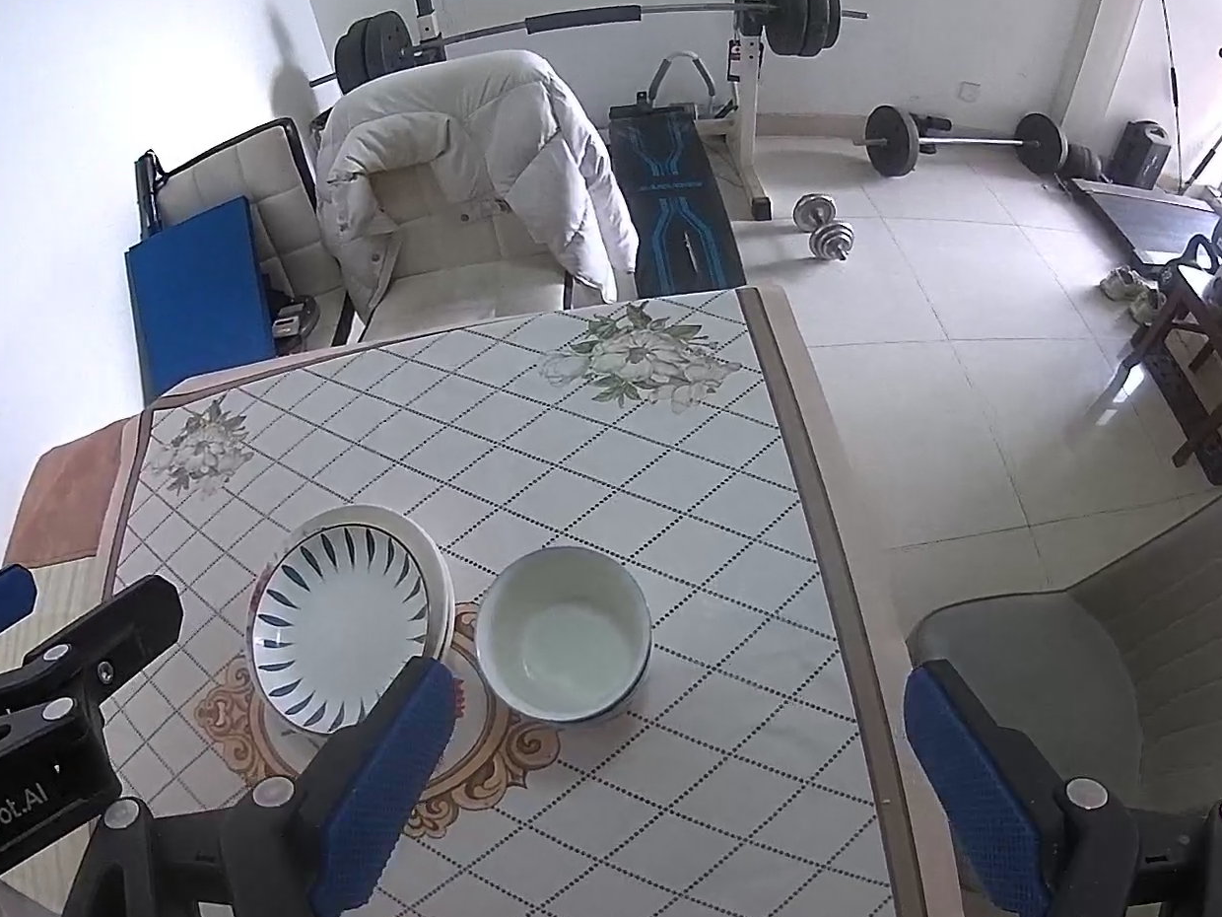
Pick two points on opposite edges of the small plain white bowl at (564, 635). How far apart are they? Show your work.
Real span ≈ 12.1 cm
Opposite edges: (564, 546), (564, 723)
Apparent span = 723 − 546 = 177 px
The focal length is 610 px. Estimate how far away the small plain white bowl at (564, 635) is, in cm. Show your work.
Distance from the camera = focal length × real span ÷ apparent span = 610 × 12.1 ÷ 177 = 41.7 cm
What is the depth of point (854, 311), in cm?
159.3
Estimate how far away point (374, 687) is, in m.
0.417
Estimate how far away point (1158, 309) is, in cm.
153.8
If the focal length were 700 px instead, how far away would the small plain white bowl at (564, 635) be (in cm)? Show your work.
Distance from the camera = focal length × real span ÷ apparent span = 700 × 12.1 ÷ 177 = 47.9 cm
